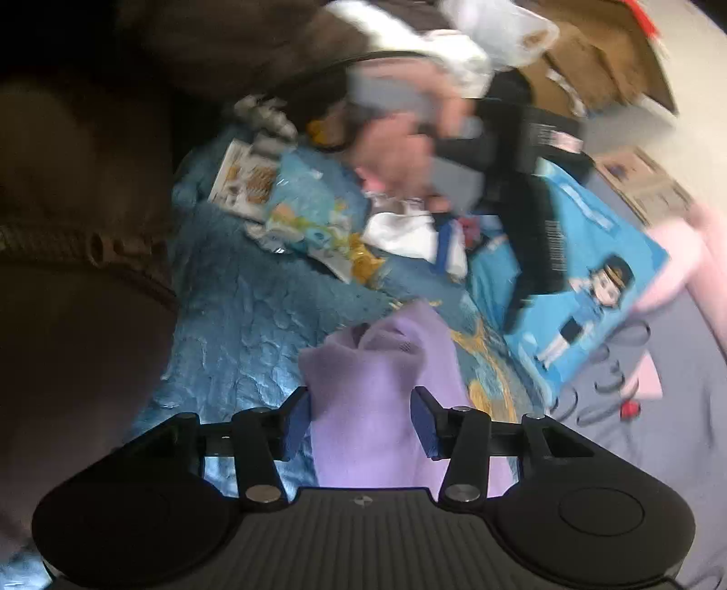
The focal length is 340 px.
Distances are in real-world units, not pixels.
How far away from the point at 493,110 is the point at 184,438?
0.249 m

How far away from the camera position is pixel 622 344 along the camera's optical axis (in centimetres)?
56.7

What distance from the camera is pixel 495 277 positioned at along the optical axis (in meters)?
0.590

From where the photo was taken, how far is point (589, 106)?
2.701 feet

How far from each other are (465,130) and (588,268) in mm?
491

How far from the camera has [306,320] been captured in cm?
29.8

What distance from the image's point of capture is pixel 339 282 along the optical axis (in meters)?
0.375

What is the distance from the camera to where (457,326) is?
23.28 inches

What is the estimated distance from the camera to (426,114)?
18.2 centimetres

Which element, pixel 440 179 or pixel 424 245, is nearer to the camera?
pixel 440 179

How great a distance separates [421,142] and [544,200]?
92 millimetres

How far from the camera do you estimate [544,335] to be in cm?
55.9

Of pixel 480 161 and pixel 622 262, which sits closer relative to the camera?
pixel 480 161

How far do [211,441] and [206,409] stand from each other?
13.2 centimetres

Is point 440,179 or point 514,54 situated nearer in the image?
point 440,179

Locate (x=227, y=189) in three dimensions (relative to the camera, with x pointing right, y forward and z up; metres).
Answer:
(-0.155, 0.338, 0.142)

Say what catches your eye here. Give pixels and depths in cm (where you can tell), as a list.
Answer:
- blue patterned bedspread (236, 318): 24.5 cm
- folded lilac garment (377, 400)

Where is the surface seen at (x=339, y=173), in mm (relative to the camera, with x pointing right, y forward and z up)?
(-40, 493, 221)
